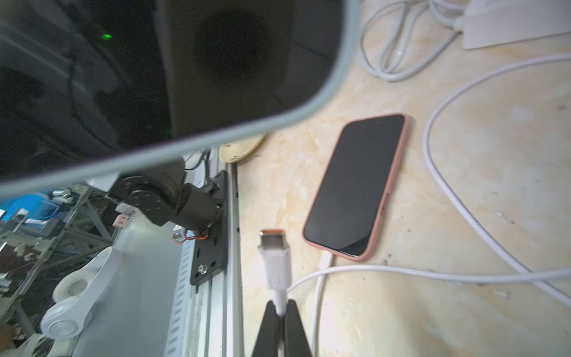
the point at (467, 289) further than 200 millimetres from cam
no
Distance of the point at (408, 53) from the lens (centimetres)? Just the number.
24.3
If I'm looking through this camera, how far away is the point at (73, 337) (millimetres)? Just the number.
438
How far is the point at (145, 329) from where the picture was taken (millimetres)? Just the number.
314
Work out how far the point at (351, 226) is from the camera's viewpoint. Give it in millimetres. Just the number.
180
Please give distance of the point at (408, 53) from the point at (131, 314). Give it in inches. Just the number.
22.7
